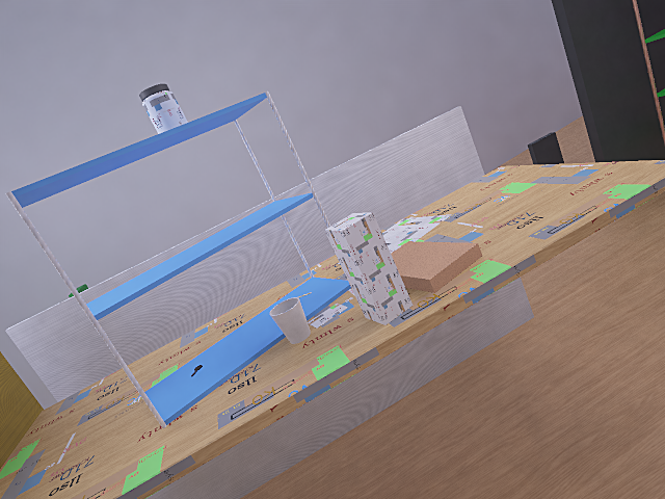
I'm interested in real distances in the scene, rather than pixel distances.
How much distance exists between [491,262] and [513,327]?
3.470 ft

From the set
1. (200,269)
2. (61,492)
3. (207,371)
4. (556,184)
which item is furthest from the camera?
(200,269)

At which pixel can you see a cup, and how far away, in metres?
(291, 320), 0.895 metres

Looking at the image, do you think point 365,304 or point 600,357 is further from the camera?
point 600,357

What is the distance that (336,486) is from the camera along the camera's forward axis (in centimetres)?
144.1

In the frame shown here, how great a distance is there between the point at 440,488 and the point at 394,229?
77.5cm

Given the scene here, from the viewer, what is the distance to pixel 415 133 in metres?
1.542

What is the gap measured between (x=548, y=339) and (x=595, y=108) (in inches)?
50.11

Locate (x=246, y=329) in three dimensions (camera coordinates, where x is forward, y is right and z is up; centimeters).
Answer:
(109.5, -21.6, -20.0)

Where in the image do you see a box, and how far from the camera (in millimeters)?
(369, 267), 799 millimeters

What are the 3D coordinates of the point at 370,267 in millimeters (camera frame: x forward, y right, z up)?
(800, 70, -34)

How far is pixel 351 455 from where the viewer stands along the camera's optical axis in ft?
5.038

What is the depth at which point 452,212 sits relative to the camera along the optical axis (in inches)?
50.09

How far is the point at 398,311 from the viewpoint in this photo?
2.736 ft

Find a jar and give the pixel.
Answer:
(162, 107)

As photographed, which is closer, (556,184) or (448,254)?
(448,254)

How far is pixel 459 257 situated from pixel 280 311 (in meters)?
0.397

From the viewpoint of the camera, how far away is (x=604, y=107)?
86.11 inches

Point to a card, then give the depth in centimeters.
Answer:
[327, 315], 97.9 centimeters

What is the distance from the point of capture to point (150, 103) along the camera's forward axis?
0.912 meters

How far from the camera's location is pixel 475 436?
1.382 meters
